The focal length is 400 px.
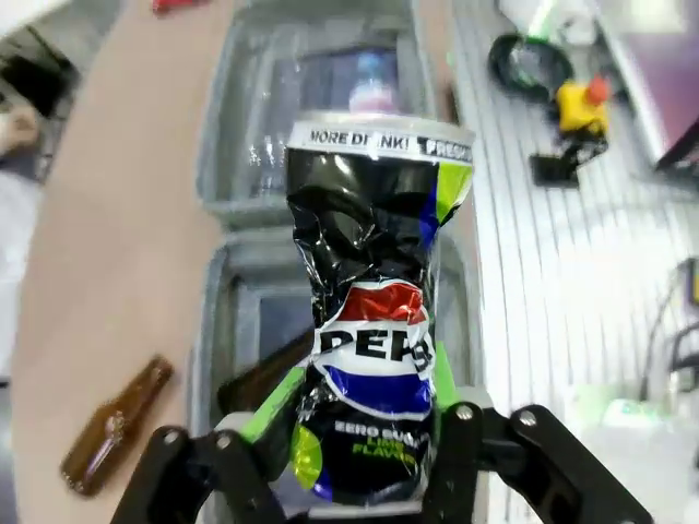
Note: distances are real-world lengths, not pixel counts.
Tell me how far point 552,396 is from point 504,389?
0.071m

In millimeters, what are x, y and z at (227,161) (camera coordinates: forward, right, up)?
(402, -131, 115)

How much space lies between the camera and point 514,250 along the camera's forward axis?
1.727 ft

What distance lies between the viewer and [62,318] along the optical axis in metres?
0.406

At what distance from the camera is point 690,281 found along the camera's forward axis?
47.6 cm

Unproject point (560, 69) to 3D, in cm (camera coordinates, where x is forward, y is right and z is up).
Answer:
(58.6, 38.5, 36.3)

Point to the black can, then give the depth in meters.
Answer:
(378, 306), 0.113 meters

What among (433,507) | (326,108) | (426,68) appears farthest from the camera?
(326,108)

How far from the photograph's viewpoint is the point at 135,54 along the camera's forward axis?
53.3 centimetres

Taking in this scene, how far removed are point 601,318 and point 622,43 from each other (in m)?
0.551

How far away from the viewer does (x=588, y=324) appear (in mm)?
485

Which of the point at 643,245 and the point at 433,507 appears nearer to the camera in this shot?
the point at 433,507

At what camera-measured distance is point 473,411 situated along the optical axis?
0.103m

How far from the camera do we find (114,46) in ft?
1.807

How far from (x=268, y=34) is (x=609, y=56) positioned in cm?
64.8

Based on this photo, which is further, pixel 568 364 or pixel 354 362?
pixel 568 364

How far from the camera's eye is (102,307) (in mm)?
406
